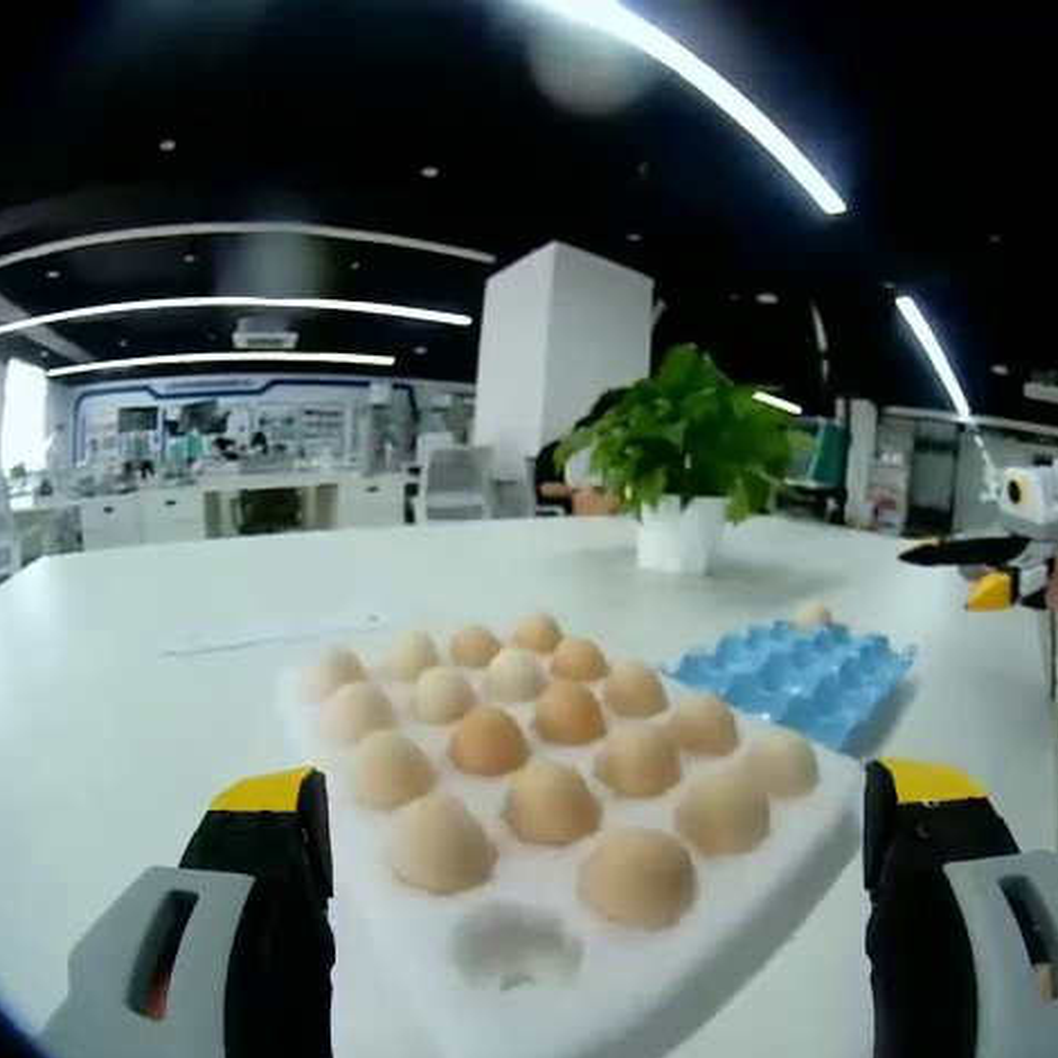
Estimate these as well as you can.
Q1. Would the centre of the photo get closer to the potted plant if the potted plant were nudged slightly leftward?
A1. yes

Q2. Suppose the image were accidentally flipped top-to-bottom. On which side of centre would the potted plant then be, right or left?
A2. right

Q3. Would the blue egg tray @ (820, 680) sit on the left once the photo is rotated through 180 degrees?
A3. yes

